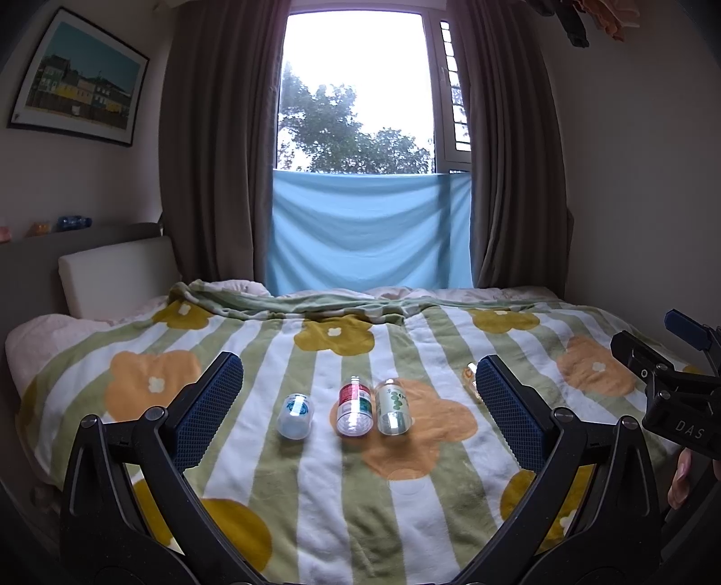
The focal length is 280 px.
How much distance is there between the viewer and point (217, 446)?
362 mm

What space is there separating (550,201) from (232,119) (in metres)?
1.638

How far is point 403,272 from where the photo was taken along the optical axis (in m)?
1.442

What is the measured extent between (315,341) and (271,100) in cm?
108.5

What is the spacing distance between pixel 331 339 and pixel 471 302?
60.0 centimetres

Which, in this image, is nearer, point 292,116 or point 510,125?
point 510,125

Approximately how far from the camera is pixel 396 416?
0.434m

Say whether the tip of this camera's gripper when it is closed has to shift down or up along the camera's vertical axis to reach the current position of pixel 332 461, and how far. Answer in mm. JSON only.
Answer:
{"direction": "down", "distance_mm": 263}

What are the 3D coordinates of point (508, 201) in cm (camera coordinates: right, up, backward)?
(71.7, 36.3, -117.8)

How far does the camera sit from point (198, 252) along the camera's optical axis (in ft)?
3.876

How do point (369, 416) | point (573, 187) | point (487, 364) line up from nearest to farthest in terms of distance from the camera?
1. point (487, 364)
2. point (369, 416)
3. point (573, 187)

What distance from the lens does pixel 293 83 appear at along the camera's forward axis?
1.226 metres

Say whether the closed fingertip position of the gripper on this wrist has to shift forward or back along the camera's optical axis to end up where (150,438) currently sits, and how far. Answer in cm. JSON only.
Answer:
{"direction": "back", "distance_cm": 8.0}

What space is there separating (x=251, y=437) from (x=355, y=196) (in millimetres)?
1181

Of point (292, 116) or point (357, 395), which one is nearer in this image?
point (357, 395)

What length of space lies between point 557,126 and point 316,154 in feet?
4.402

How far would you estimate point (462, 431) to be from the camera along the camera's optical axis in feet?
1.384

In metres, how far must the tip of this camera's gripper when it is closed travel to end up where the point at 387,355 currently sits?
0.626

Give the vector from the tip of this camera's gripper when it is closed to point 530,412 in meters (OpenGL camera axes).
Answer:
(0.053, -0.008, 0.064)

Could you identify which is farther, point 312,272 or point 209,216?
point 312,272

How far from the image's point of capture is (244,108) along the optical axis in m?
1.005

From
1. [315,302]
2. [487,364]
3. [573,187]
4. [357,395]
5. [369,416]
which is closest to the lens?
[487,364]

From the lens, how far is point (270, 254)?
1.384m

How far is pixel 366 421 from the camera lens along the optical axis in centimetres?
43.4

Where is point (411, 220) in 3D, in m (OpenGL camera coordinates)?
(0.259, 0.285, -1.392)

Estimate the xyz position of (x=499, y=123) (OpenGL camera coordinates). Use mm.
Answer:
(681, 748, -1086)

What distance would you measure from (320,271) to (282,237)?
0.262 meters
